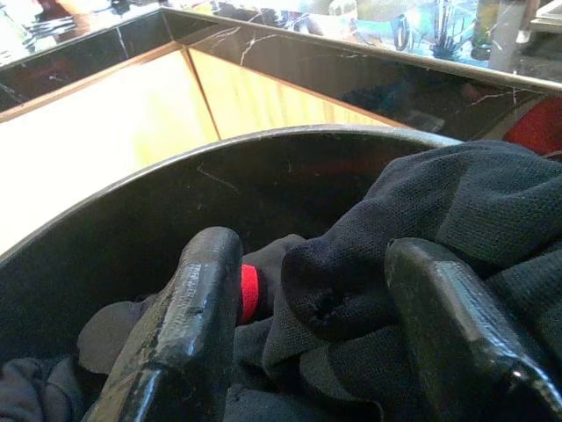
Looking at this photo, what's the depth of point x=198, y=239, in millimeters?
approx. 97 mm
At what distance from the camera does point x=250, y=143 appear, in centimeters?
approx. 23.7 cm
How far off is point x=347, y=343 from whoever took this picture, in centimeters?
approx. 10.7 cm
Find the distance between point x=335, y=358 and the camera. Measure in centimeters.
approx. 10.8 cm
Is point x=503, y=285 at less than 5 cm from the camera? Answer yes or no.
no
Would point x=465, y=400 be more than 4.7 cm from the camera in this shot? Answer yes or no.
yes
